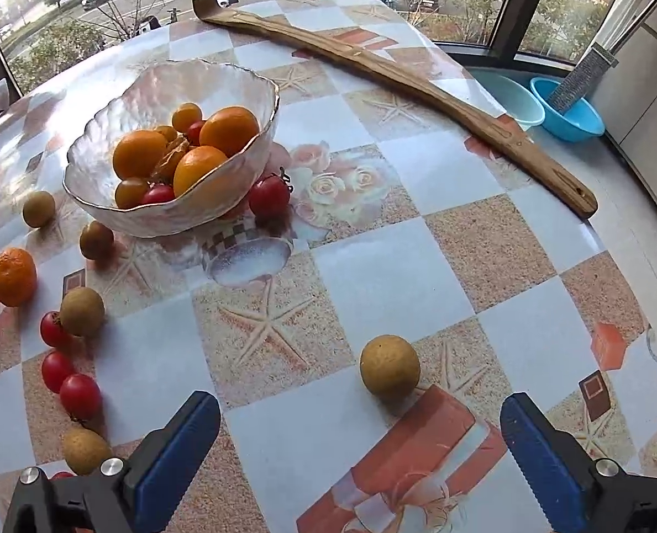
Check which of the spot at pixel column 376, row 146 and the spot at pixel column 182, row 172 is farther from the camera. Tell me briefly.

the spot at pixel column 376, row 146

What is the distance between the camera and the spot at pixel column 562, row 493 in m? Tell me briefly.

Close to 0.054 meters.

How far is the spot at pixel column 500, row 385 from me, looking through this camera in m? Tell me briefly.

Maybe 0.144 meters.

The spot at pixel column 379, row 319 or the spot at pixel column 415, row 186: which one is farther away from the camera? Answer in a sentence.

The farther one is the spot at pixel column 415, row 186.

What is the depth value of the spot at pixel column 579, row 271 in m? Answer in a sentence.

That's 0.172 meters.

